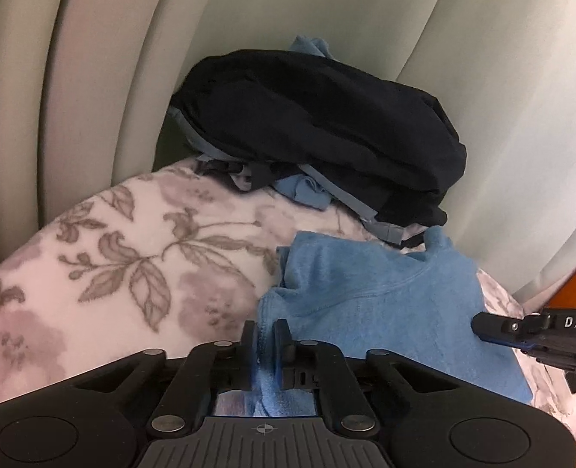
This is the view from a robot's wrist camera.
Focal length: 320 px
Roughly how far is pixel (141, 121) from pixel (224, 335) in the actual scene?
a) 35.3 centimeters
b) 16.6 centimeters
b) 16.6 centimeters

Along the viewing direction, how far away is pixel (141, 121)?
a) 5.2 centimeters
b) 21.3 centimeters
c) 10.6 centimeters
b) 21.3 centimeters

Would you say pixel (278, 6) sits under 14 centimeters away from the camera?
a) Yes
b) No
b) No

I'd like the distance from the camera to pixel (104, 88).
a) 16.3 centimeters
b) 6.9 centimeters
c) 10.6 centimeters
a) 16.3 centimeters

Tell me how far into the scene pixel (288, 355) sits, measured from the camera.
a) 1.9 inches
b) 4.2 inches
b) 4.2 inches

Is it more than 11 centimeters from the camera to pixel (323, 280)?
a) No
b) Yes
b) Yes

